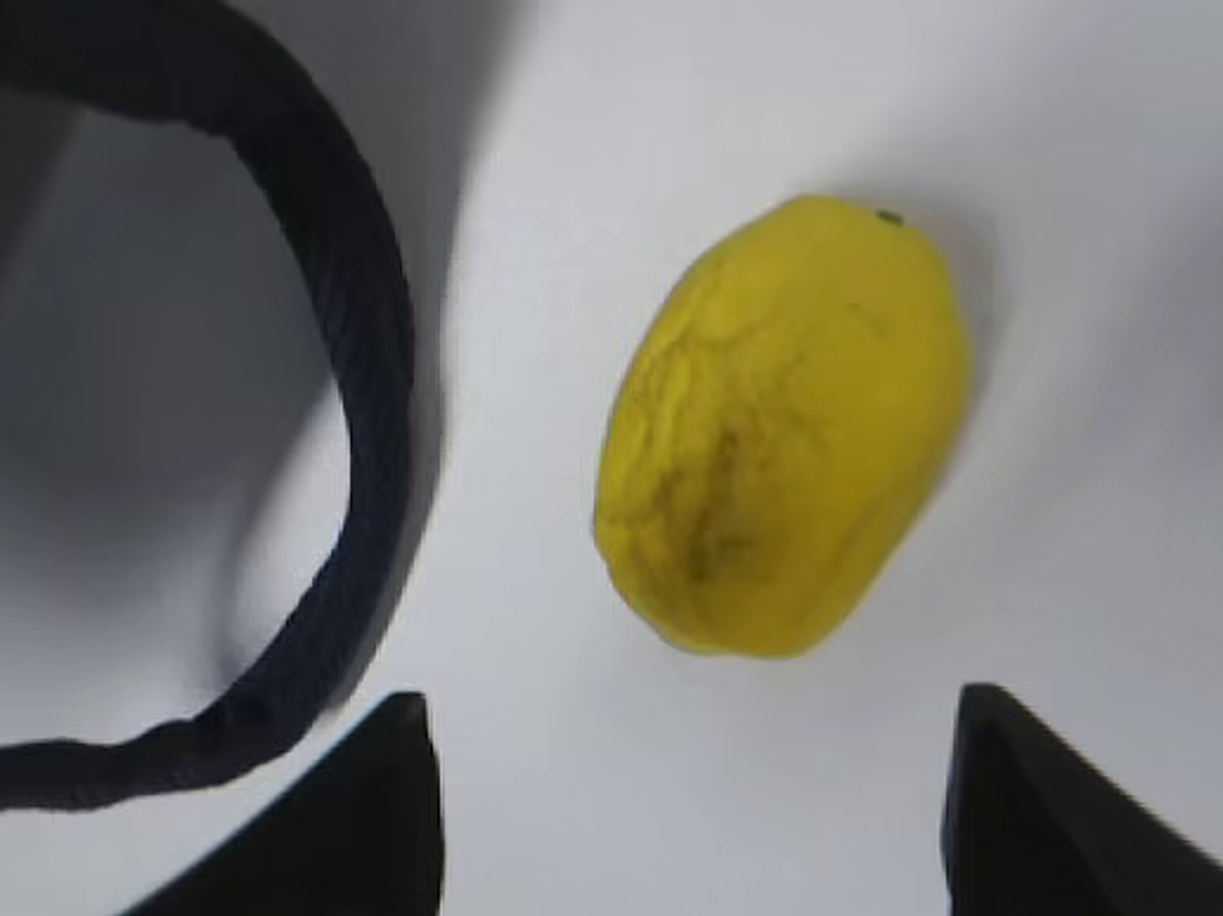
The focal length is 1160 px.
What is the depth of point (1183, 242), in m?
0.173
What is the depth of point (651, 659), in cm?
20.3
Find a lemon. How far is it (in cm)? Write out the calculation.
Location: (793, 396)
Opposite edges: (665, 635), (897, 217)
Apparent size = sqrt((897 - 665)^2 + (635 - 217)^2) = 478 px
Real size: about 6.6 cm
Depth = focal length * real size / apparent size = 1160 * 6.6 / 478 = 16.0 cm
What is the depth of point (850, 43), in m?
0.174
